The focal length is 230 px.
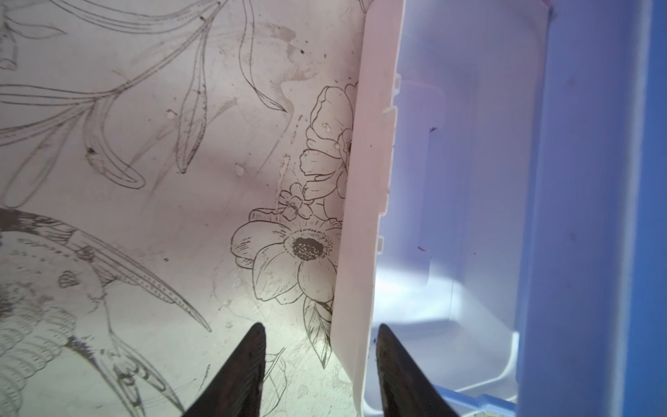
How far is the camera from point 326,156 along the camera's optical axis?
0.549 feet

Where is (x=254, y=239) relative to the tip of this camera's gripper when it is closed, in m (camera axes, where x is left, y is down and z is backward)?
(0.043, -0.030, -0.052)

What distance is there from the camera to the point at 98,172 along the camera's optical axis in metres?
0.116

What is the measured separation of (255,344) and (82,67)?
14.5 centimetres

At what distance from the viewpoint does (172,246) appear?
129 mm

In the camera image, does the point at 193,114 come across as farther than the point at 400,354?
Yes

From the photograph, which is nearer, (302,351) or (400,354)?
(400,354)

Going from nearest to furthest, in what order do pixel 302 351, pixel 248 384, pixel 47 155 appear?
pixel 248 384 → pixel 47 155 → pixel 302 351

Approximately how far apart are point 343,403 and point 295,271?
0.353 feet

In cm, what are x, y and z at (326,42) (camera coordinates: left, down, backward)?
(-0.2, -10.7, -16.6)

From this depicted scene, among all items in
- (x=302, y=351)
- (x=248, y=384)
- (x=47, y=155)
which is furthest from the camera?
(x=302, y=351)

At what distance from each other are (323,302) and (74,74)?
0.596 ft

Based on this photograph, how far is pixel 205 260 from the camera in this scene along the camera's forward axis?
5.36 inches

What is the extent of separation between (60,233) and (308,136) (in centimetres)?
13.7

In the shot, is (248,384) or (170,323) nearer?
(248,384)

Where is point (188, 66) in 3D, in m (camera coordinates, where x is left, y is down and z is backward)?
(0.075, -0.072, -0.131)

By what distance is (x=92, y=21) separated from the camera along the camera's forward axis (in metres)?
0.114

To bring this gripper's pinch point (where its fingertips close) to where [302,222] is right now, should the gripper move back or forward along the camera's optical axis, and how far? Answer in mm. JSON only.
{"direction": "forward", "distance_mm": 65}

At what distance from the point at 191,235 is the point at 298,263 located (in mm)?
67

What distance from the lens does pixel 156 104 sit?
125 mm

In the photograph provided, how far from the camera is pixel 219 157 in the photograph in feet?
0.453

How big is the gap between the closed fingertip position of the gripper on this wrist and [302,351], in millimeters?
83

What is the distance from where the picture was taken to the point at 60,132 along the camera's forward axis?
109 mm

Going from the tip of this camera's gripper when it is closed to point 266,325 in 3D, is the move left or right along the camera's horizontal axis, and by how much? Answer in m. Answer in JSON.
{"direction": "left", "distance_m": 0.037}

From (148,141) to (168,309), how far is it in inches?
3.37

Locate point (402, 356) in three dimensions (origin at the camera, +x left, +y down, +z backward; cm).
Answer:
(-2.5, 4.5, -7.4)

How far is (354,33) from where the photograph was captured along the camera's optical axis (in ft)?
0.574
